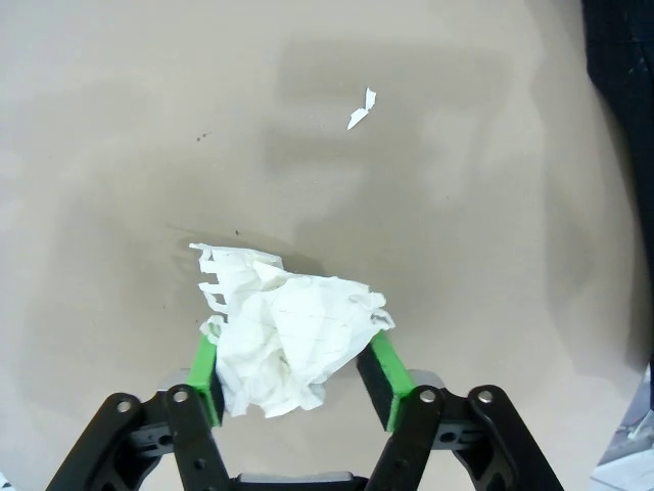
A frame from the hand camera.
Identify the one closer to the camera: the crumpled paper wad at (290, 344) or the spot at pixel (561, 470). the crumpled paper wad at (290, 344)
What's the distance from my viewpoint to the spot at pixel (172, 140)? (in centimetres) 12.5 centimetres
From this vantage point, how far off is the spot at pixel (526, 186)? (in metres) 0.123 metres
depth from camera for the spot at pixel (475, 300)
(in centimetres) 14.0 centimetres
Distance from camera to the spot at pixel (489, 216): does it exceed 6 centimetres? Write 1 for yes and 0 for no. 1
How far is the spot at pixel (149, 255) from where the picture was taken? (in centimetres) 14.1 centimetres
